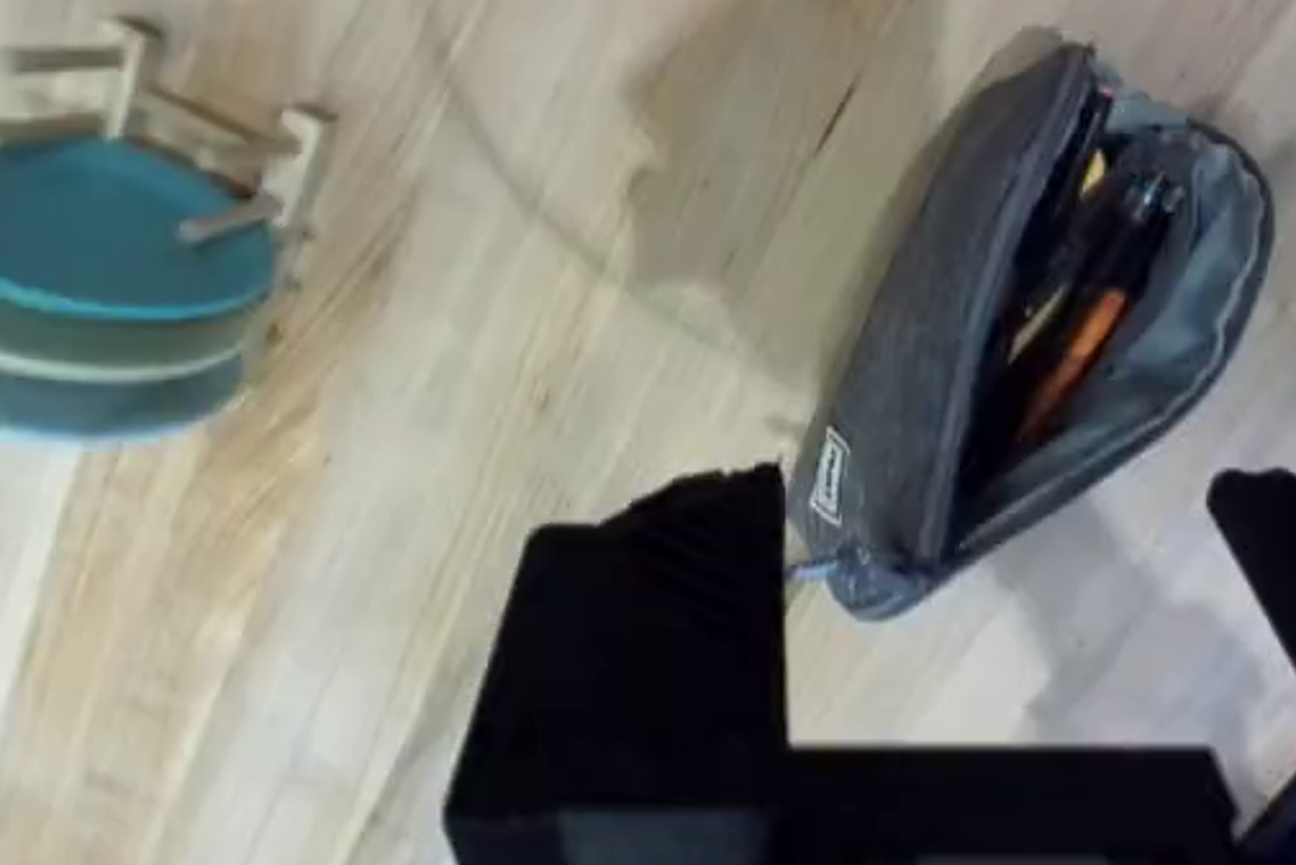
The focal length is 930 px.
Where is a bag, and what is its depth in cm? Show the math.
Position in the image: (902, 522)
Edge pixels: (926, 597), (1154, 104)
Size in the image = √((1154 − 926)² + (597 − 104)²) = 543 px
Real size ≈ 19.9 cm
Depth = focal length × real size / size in the image = 930 × 19.9 / 543 = 34.1 cm
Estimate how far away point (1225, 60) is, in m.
0.368
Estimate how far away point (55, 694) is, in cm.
46.2
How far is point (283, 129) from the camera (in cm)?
35.3
